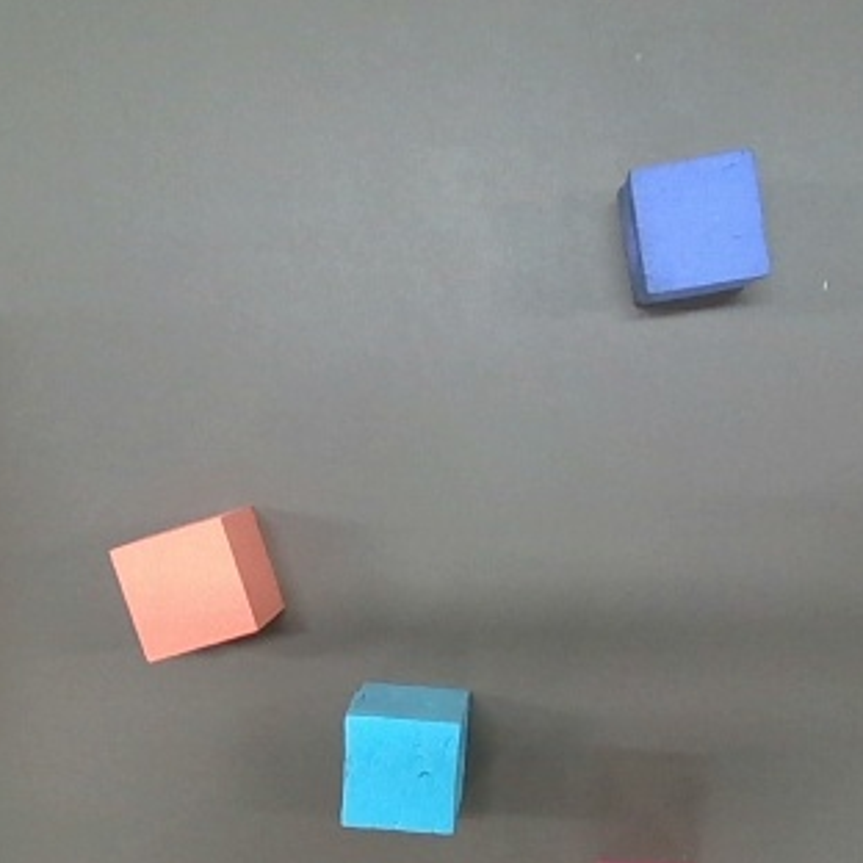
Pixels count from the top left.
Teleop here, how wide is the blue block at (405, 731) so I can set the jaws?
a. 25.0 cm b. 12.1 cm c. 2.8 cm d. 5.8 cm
d
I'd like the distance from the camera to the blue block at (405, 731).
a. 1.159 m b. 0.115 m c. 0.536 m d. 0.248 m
c
